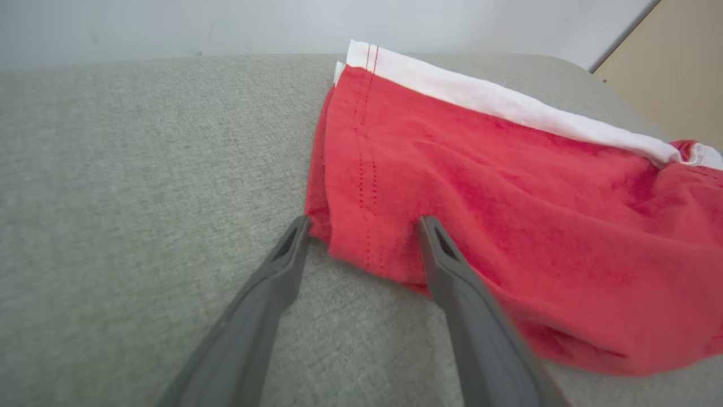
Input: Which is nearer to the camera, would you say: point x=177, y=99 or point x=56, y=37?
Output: point x=177, y=99
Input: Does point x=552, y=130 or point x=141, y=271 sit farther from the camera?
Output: point x=552, y=130
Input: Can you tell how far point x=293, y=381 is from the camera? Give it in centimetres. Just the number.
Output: 6.6
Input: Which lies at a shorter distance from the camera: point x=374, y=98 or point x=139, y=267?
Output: point x=139, y=267
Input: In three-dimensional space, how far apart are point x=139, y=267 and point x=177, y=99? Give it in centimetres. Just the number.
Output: 7.8
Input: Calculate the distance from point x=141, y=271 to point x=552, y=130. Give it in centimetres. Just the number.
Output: 21.6
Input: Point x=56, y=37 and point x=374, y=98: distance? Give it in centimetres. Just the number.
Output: 28.4
